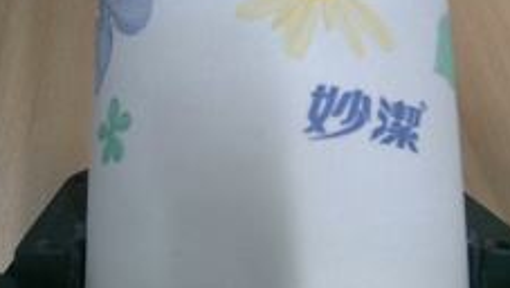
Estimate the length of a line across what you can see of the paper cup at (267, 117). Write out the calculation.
Actual size ≈ 5.1 cm
Endpoints: (95, 117), (457, 117)
Apparent size = 457 - 95 = 362 px
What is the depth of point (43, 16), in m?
0.244
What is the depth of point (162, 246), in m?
0.061
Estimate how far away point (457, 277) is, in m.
0.066
